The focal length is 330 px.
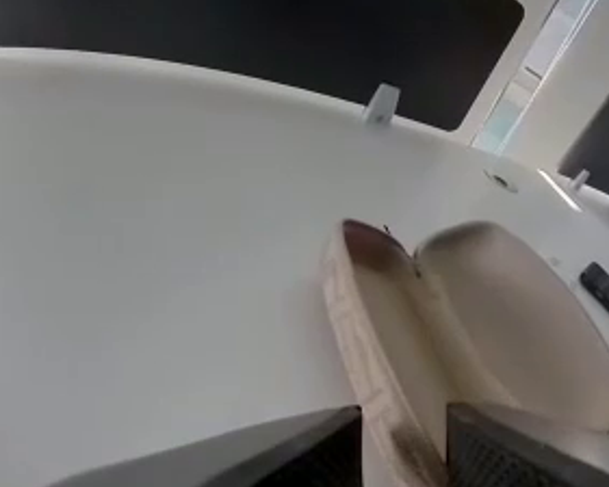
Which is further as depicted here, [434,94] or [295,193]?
[434,94]

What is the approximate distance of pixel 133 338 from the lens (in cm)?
14.5

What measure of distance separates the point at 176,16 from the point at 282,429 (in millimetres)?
404

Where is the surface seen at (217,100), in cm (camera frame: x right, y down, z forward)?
(-9.8, -15.2, 35.2)

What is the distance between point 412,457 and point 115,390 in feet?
0.391

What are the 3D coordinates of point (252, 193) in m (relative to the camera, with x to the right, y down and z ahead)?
(-0.039, -0.036, 0.247)

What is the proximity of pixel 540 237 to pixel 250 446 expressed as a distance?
0.423 metres

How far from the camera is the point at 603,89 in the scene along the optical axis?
74.2cm

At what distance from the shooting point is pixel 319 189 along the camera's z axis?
276 mm

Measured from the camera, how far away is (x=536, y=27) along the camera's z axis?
55.9 centimetres

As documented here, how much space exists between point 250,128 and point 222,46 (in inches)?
5.05

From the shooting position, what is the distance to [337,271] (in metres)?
0.151

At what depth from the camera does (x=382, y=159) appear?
363 millimetres

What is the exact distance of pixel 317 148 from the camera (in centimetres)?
33.3

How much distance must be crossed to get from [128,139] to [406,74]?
0.359m

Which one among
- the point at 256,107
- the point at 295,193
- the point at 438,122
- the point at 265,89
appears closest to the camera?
the point at 295,193

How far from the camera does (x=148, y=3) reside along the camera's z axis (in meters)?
0.309

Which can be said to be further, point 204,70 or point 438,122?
point 438,122

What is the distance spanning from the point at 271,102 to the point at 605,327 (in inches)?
18.19

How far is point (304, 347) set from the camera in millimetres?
163

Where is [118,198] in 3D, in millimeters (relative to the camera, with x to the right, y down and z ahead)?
(-118, -28, 207)

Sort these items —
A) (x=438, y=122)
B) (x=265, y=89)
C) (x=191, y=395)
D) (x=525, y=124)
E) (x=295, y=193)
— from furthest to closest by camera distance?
(x=525, y=124) > (x=438, y=122) > (x=265, y=89) > (x=295, y=193) > (x=191, y=395)

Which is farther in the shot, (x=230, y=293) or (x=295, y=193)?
(x=295, y=193)
